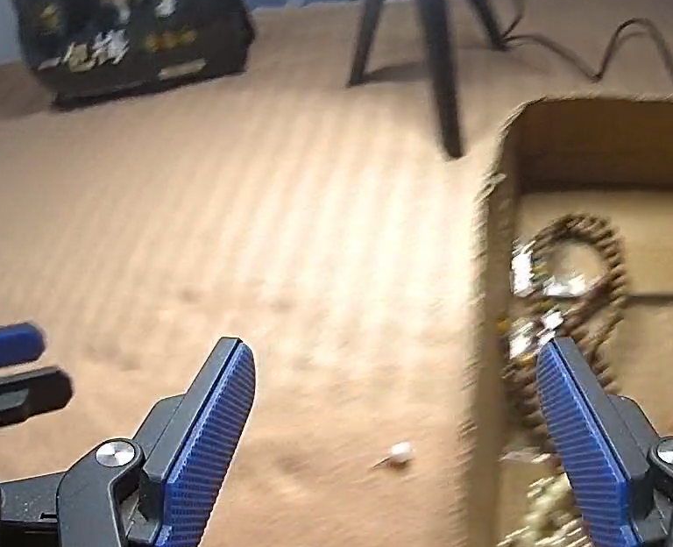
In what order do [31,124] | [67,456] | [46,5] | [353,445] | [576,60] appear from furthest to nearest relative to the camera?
[31,124] → [46,5] → [576,60] → [67,456] → [353,445]

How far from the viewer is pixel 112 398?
28.9cm

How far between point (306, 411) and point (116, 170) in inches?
10.79

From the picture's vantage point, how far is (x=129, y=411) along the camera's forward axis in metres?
0.282

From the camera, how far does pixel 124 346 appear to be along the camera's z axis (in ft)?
1.017

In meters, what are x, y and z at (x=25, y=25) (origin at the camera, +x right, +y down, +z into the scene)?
(-0.322, -0.233, 0.435)

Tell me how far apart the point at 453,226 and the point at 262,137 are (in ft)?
0.562

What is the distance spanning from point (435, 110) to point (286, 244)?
0.130 m

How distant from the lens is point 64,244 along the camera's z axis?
0.380m

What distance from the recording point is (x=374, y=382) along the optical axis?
0.851 ft

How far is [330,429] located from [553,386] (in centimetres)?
16.4

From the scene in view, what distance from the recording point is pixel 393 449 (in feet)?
0.765

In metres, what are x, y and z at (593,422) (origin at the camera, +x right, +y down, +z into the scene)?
(0.044, 0.027, 0.084)

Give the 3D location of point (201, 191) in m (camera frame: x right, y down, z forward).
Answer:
(-0.097, -0.057, 0.375)

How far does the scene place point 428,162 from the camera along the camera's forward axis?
339 millimetres

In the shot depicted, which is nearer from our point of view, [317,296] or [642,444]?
[642,444]

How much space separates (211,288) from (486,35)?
28.9cm

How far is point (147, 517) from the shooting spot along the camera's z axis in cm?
7.4

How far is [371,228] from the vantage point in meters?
0.317

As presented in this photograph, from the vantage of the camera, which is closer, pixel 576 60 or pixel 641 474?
pixel 641 474

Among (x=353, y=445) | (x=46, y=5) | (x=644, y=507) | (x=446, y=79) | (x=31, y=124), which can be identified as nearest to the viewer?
(x=644, y=507)

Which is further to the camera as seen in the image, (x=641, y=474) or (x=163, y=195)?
(x=163, y=195)

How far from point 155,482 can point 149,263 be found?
0.288 metres
